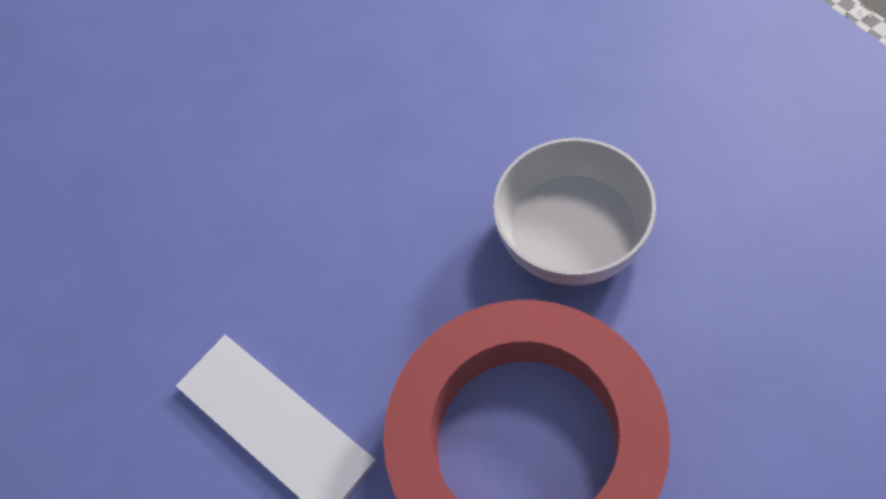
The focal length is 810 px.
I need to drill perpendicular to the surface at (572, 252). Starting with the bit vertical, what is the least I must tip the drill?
0 deg
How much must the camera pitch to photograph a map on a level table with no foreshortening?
30 deg
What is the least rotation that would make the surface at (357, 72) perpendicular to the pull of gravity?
0 deg
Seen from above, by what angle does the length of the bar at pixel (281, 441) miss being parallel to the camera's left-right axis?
39 deg
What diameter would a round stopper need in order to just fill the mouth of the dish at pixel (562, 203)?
70mm
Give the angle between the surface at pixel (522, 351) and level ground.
90 deg
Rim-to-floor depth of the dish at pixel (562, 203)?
21mm
